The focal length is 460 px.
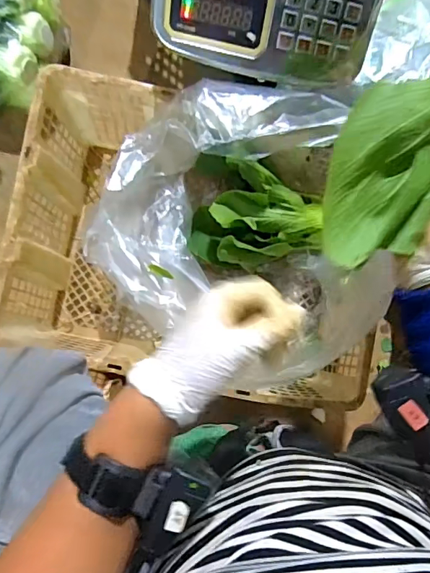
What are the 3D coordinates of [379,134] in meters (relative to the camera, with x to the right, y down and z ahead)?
(0.108, -0.098, 0.309)

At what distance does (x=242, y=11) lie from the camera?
53.6 centimetres

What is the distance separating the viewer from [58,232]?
69.3cm

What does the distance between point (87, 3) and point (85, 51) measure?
0.283 feet

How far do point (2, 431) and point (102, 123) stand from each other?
465 mm

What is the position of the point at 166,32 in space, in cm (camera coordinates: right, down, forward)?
(-5.2, -27.4, 54.4)

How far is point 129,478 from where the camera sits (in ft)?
0.985

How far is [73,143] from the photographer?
2.314 ft

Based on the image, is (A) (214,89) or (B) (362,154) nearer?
(B) (362,154)

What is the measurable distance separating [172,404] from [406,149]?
0.234 meters

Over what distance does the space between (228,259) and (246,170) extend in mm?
129

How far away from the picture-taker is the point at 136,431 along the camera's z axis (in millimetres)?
307

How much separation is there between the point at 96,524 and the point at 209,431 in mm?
242

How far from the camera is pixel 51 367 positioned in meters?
0.446

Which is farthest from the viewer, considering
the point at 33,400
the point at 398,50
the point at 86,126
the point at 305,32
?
the point at 86,126

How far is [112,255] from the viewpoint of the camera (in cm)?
58.9

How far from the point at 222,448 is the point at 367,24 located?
48.2 centimetres

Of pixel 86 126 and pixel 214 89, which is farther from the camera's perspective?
pixel 86 126

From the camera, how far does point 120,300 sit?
717 mm

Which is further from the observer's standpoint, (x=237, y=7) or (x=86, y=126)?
(x=86, y=126)

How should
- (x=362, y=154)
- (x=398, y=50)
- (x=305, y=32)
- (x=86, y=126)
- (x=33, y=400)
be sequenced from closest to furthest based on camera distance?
1. (x=362, y=154)
2. (x=33, y=400)
3. (x=305, y=32)
4. (x=398, y=50)
5. (x=86, y=126)

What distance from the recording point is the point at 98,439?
0.308 meters

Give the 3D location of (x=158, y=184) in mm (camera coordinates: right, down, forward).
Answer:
(-79, -141, 681)
